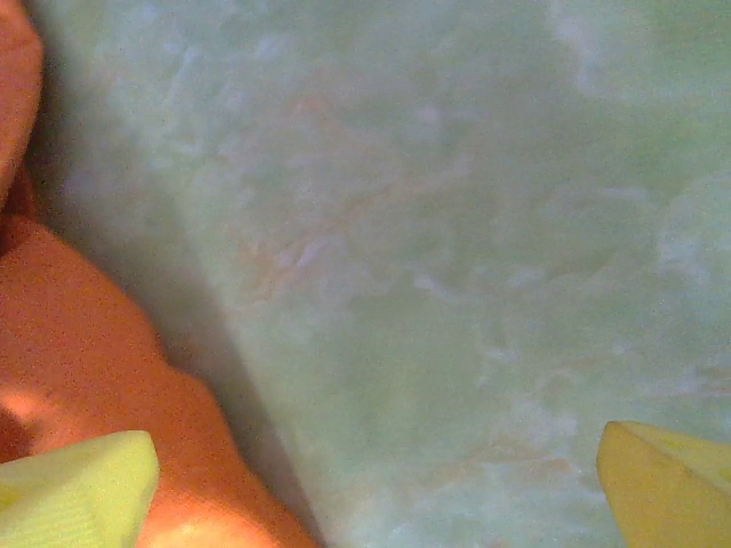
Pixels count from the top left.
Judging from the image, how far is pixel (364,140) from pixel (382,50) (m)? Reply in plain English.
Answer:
A straight line from pixel (364,140) to pixel (382,50) would be 0.037 m long.
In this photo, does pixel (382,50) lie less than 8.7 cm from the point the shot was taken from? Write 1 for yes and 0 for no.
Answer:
0
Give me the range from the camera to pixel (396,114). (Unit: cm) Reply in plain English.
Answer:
The distance from the camera to pixel (396,114) is 17.1 cm.
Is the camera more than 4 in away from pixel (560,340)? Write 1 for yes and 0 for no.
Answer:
1
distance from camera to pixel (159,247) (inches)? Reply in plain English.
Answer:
Measured from the camera, pixel (159,247) is 7.9 in away.
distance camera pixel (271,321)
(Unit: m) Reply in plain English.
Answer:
In camera coordinates, pixel (271,321) has a depth of 0.180 m.
